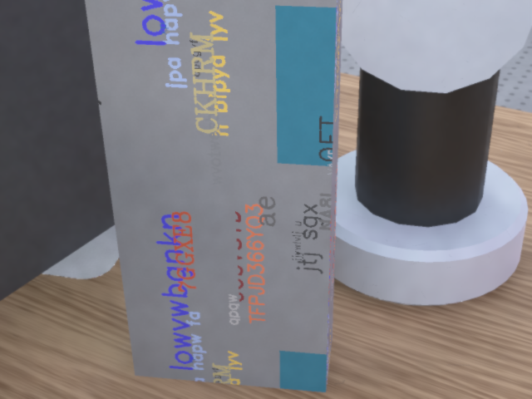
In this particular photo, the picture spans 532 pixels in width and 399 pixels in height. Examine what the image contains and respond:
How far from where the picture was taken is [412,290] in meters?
0.446

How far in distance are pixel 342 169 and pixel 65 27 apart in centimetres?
16.9

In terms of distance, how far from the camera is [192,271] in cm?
37.7

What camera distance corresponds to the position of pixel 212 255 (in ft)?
1.217

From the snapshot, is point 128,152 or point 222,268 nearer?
point 128,152

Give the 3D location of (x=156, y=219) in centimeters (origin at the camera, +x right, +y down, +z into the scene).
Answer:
(-4.5, 0.8, 36.5)

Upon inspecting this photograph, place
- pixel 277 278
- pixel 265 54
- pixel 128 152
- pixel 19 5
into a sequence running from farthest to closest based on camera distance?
pixel 19 5 > pixel 277 278 > pixel 128 152 > pixel 265 54

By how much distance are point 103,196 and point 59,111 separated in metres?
0.066

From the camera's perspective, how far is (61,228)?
0.485 metres

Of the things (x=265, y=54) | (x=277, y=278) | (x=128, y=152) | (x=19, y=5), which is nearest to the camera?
(x=265, y=54)

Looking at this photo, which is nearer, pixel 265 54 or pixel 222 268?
pixel 265 54

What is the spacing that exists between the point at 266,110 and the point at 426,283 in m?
0.156

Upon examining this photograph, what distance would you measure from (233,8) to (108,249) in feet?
0.741

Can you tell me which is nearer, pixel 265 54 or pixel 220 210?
pixel 265 54

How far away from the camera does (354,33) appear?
0.390 metres

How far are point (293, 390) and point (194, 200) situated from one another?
0.108 m

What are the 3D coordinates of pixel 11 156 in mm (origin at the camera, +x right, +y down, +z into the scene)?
(-125, -21, 439)

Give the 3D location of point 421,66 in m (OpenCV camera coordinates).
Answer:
(0.068, -0.058, 0.391)

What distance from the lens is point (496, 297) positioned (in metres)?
0.460

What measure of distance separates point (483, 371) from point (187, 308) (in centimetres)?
14.2

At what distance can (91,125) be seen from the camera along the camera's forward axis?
47.8 cm

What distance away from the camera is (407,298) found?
44.9 centimetres

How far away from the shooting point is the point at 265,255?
0.367m
